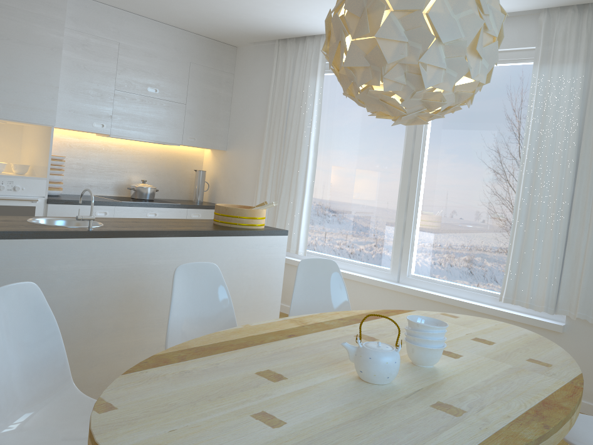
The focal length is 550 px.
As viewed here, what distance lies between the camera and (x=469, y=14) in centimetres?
172

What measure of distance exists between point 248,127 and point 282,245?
7.29ft

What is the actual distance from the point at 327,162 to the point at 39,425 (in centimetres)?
383

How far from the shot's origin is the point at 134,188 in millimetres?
5590

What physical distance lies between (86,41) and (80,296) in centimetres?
279

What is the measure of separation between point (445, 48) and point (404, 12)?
0.56ft

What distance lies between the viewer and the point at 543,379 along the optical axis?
200 cm

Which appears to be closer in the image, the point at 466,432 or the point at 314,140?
the point at 466,432

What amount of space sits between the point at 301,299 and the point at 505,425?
1633mm

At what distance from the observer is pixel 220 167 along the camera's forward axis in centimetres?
622

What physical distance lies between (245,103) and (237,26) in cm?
98

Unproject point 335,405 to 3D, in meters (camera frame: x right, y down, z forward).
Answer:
(0.11, 0.51, 1.59)

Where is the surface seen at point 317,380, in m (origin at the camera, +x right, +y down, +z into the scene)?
(0.07, 0.49, 1.77)

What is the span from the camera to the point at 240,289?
3.83 metres

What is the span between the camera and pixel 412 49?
5.63ft

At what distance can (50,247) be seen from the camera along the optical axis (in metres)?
2.82

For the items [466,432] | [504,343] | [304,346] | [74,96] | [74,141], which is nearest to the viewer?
[466,432]

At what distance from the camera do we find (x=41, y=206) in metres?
4.57

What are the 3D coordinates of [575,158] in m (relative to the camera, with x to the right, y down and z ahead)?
(1.86, -0.43, 3.65)

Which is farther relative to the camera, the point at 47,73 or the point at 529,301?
the point at 47,73

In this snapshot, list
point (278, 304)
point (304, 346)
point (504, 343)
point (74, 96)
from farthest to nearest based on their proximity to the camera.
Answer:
1. point (74, 96)
2. point (278, 304)
3. point (504, 343)
4. point (304, 346)

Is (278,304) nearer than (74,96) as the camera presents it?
Yes

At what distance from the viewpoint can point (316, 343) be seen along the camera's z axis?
2157mm
